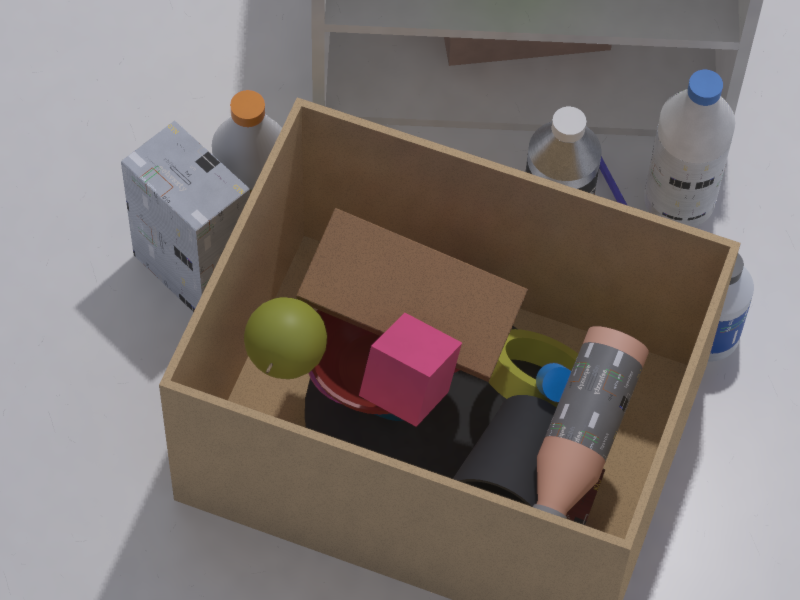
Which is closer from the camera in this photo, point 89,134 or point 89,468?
point 89,468

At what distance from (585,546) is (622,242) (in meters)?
0.301

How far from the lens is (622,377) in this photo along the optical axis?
207.7 centimetres

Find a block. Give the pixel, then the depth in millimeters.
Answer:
[410,369], 2019 millimeters

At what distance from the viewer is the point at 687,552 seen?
2185 mm

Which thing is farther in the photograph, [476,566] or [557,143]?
[557,143]

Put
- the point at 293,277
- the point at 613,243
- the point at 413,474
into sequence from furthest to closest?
the point at 293,277, the point at 613,243, the point at 413,474

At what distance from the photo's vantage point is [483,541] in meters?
2.033

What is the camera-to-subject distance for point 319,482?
2053 millimetres

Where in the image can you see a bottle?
(587, 418)

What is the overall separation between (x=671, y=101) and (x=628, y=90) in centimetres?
17.1

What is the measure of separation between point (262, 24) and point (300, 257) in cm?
27.1

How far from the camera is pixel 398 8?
2.271m

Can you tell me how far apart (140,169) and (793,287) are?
2.032 feet

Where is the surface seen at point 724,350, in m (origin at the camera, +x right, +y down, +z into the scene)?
(0.295, 0.046, 2.266)

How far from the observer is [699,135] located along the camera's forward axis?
2.224 metres

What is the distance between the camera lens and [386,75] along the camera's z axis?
2413 millimetres

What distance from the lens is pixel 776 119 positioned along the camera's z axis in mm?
2413

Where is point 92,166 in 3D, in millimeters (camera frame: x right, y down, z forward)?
(-292, -127, 2368)
